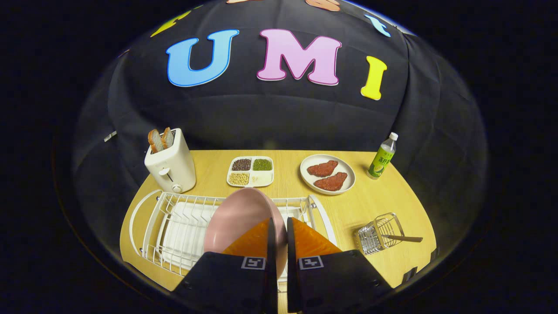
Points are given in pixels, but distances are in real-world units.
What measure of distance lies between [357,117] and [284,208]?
0.615 m

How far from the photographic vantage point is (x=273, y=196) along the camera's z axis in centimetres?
39.9

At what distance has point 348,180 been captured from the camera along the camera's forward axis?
45.4 cm

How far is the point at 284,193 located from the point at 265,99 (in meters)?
0.399

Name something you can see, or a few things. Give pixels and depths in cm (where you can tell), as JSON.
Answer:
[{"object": "pink plate", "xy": [237, 218], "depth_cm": 21.6}, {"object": "dish rack", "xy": [174, 226], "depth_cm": 25.2}, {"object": "wire basket", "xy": [379, 237]}, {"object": "wooden table", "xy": [370, 205], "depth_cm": 38.3}]

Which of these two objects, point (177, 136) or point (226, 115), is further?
point (226, 115)

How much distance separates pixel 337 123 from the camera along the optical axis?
2.057 ft

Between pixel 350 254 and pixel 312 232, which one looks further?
pixel 312 232

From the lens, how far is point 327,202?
39.5 centimetres

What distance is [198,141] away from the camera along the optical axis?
0.553 meters

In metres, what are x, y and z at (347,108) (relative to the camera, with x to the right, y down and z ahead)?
(0.306, -0.294, 0.582)

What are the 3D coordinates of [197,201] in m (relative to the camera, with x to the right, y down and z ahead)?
(-0.241, 0.124, 0.338)

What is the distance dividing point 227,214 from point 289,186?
24.6 cm

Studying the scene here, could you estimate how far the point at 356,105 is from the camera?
0.576 metres

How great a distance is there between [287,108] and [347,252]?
567 millimetres

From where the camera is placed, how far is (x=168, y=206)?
0.971ft

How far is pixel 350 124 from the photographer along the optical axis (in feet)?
2.126

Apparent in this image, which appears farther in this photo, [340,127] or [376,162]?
[340,127]
